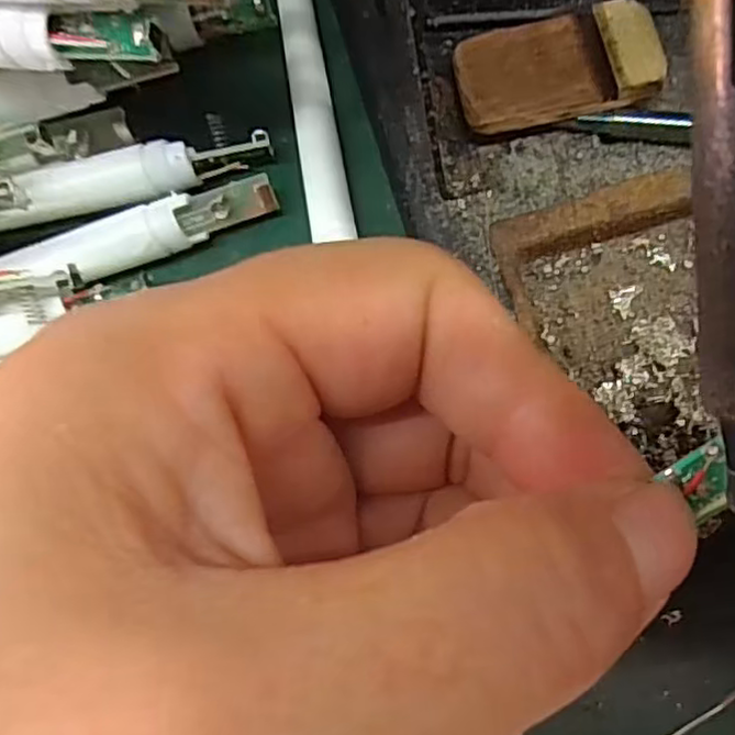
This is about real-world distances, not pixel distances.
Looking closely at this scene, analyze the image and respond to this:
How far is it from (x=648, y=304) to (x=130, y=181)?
12.4cm

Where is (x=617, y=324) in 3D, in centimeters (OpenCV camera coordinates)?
(6.2, -1.1, 16.5)

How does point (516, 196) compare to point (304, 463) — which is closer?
point (304, 463)

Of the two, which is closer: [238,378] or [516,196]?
[238,378]

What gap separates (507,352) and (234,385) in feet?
0.11

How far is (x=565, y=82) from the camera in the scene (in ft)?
0.53

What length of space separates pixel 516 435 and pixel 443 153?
99mm

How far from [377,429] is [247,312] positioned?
0.097 ft

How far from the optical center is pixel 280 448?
3.34 inches

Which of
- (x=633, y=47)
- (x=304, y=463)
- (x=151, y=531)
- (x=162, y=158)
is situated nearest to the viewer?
(x=151, y=531)

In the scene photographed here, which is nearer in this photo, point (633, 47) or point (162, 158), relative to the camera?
point (633, 47)

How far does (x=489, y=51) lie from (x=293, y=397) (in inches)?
4.74

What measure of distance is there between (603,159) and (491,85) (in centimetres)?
3.0

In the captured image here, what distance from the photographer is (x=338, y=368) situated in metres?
0.09

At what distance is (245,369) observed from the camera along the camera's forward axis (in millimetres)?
80

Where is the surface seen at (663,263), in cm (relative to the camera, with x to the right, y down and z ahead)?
(7.3, -2.6, 16.5)

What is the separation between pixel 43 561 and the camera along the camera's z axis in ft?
0.20

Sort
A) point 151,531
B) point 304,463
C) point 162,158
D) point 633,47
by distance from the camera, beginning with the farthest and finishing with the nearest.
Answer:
point 162,158 → point 633,47 → point 304,463 → point 151,531

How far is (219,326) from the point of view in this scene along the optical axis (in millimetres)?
80

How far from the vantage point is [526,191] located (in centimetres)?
16.8

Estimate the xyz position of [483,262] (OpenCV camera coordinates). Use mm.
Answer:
(28, -24, 165)

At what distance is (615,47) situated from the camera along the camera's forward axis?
0.531 ft

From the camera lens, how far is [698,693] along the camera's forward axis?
0.14 metres
